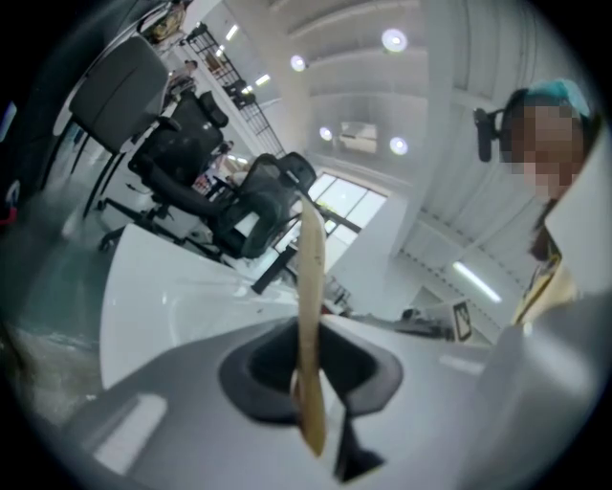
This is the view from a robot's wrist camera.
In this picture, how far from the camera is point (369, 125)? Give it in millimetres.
3653
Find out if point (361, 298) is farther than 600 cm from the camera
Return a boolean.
false
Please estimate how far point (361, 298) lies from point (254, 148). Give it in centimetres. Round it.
599
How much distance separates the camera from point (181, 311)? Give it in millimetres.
155
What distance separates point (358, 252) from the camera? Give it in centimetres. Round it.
416
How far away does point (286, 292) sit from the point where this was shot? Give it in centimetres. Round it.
62
